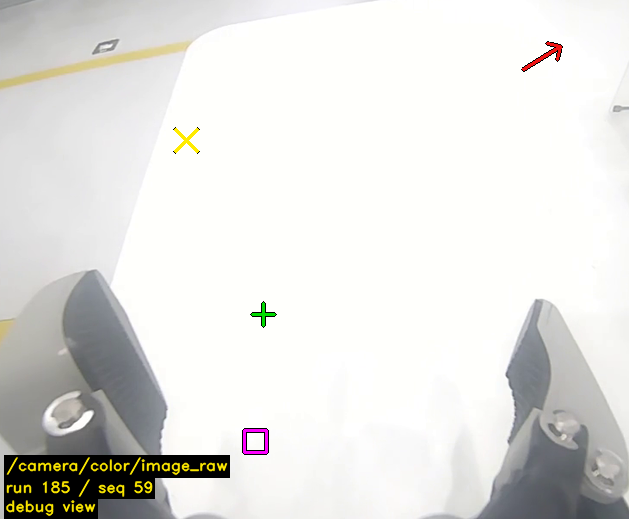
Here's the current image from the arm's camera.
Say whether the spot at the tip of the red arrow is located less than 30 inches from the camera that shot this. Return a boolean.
true
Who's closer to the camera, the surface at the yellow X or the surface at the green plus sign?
surface at the green plus sign
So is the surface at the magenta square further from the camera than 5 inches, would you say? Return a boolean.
true
